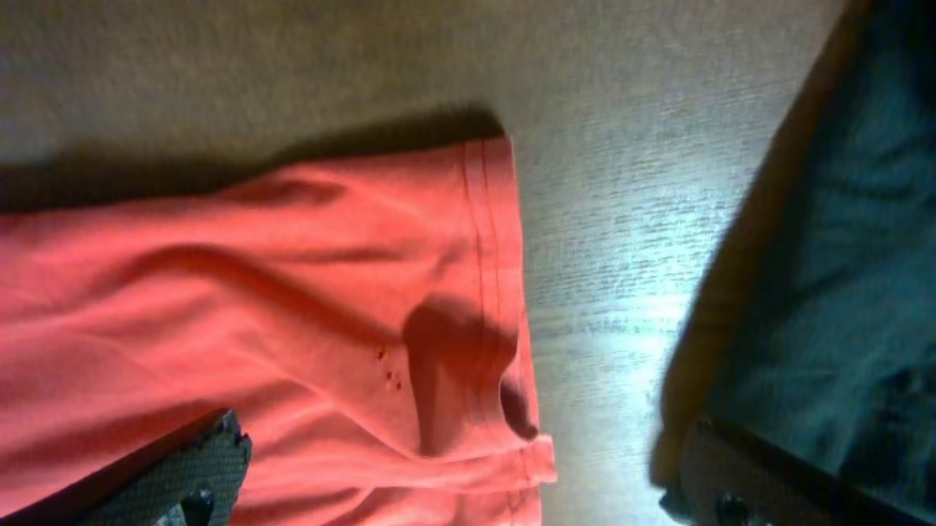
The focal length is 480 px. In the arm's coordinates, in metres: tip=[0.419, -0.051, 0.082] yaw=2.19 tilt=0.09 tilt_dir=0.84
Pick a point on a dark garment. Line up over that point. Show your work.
Dark garment: at (827, 373)
Where the gripper would land: (460, 247)
Error right in the image ≈ 0.125 m
Error up in the image ≈ -0.035 m
Image right, in the arm's axes = (cos(yaw), sin(yaw)) = (cos(2.19), sin(2.19)) = (-0.580, 0.814)
Image up, in the arm's axes = (-sin(yaw), cos(yaw)) = (-0.814, -0.580)
Move = error right × image right + error up × image up = 0.125 × (-0.580, 0.814) + (-0.035) × (-0.814, -0.580) = (-0.044, 0.122) m
New position = tip + move = (0.419, -0.051) + (-0.044, 0.122) = (0.375, 0.071) m
Distance to move = √((-0.044)² + 0.122²) = 0.130 m
Already lined up (within 0.02 m)? 0.130 ≥ 0.02, so no
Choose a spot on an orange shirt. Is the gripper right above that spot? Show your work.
Orange shirt: at (300, 298)
Where the gripper would land: (460, 247)
Error right in the image ≈ -0.058 m
Error up in the image ≈ -0.020 m
Image right, in the arm's axes = (cos(yaw), sin(yaw)) = (cos(2.19), sin(2.19)) = (-0.580, 0.814)
Image up, in the arm's axes = (-sin(yaw), cos(yaw)) = (-0.814, -0.580)
Move = error right × image right + error up × image up = -0.058 × (-0.580, 0.814) + (-0.020) × (-0.814, -0.580) = (0.050, -0.036) m
New position = tip + move = (0.419, -0.051) + (0.050, -0.036) = (0.469, -0.087) m
Distance to move = √(0.050² + (-0.036)²) = 0.062 m
Lined up (within 0.02 m)? 0.062 ≥ 0.02, so no
